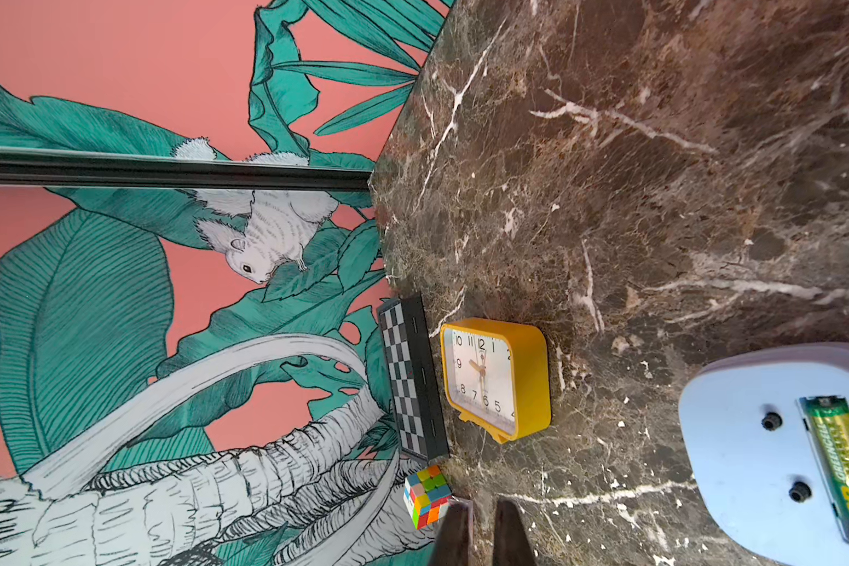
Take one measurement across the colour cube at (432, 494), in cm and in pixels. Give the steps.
True size ≈ 7.1 cm
Opposite edges: (405, 505), (449, 488)
Apparent size = √((449 − 405)² + (505 − 488)²) = 47 px
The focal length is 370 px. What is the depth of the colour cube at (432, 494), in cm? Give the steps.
Depth = focal length × true size / apparent size = 370 × 7.1 / 47 = 55.9 cm
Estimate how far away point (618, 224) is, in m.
0.270
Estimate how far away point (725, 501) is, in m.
0.193
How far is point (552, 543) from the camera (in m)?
0.383
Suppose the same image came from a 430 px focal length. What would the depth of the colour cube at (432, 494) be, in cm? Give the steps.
Depth = focal length × true size / apparent size = 430 × 7.1 / 47 = 65.0 cm
